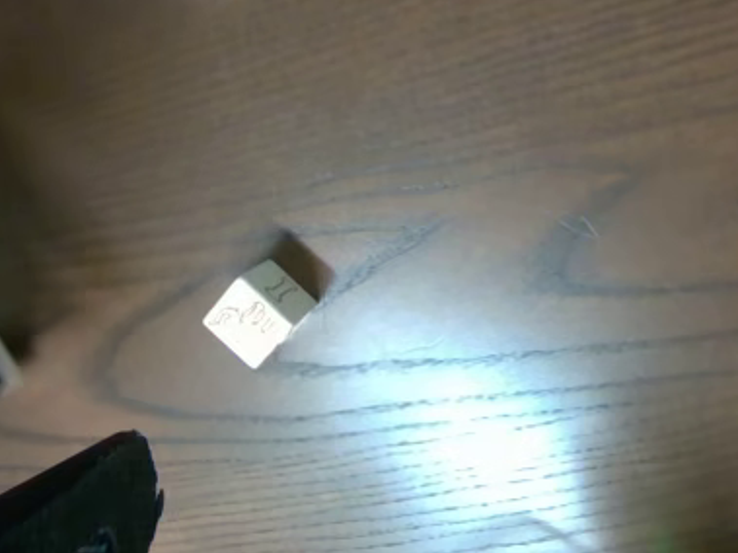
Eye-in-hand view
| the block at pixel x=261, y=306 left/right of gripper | left |
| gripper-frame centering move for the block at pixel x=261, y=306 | left by 0.080 metres, down by 0.060 metres |
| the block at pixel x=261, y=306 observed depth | 0.261 metres |
